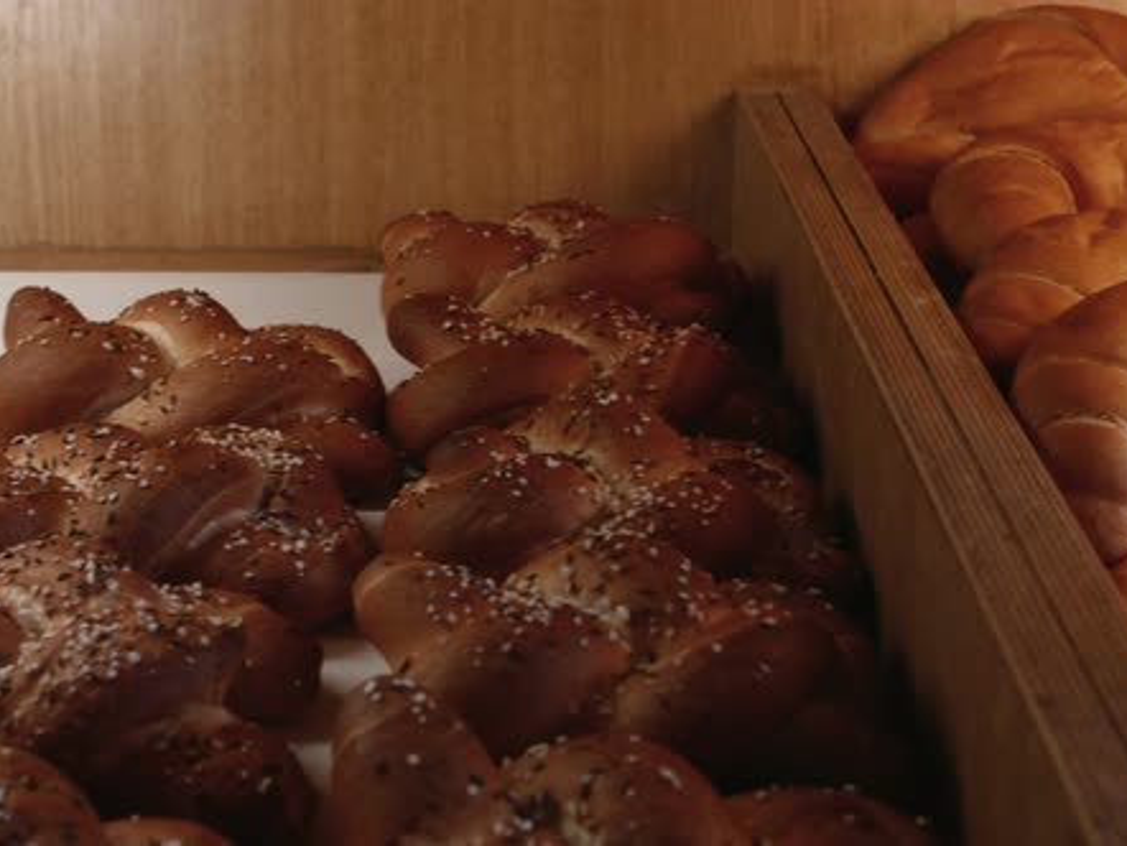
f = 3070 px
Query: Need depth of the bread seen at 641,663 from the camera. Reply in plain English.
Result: Seen from the camera, the bread seen at 641,663 lies at a depth of 36.1 inches.
